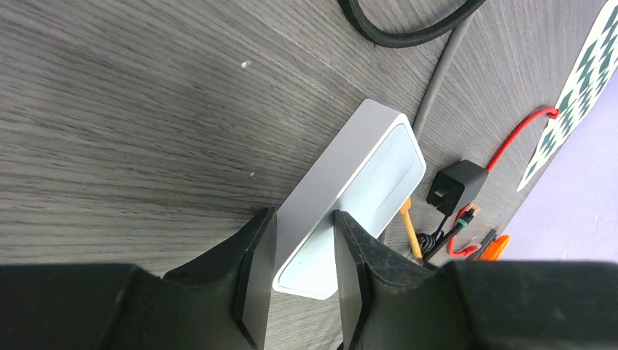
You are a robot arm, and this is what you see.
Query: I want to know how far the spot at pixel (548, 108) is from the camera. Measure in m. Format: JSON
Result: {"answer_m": 0.418}
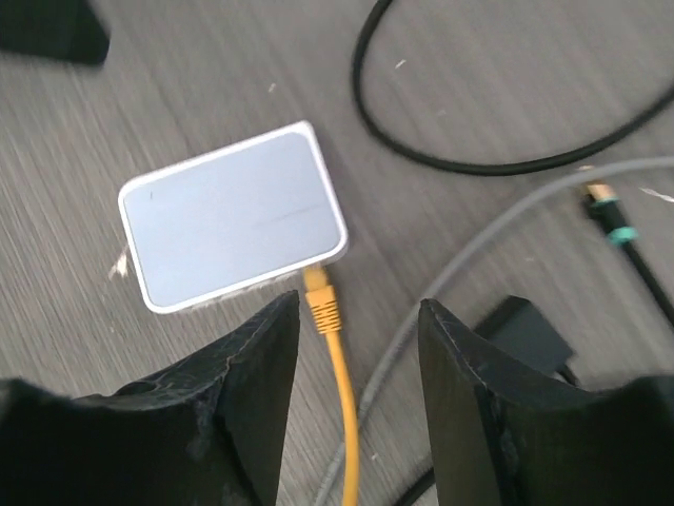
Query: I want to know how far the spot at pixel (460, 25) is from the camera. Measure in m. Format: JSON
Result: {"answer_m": 0.253}
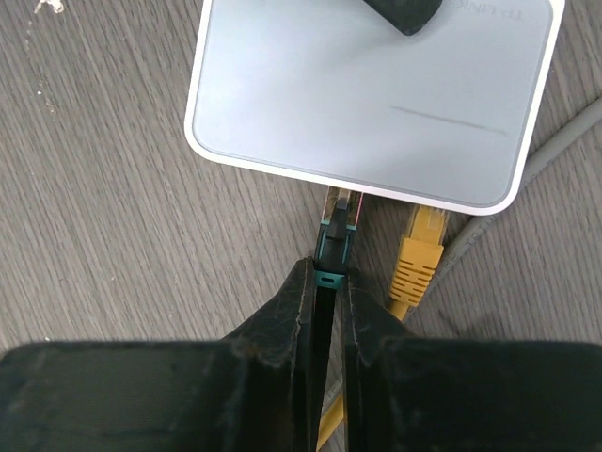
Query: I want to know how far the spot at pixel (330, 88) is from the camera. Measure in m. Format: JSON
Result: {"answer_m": 0.118}
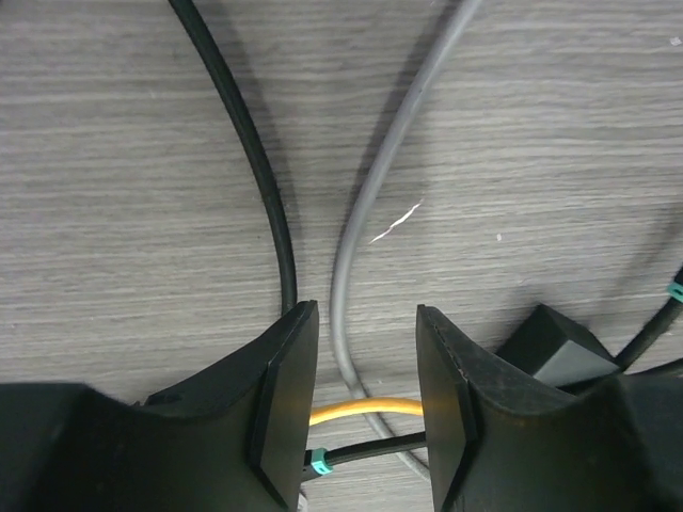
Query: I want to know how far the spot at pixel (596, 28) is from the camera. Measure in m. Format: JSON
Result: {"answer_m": 0.145}
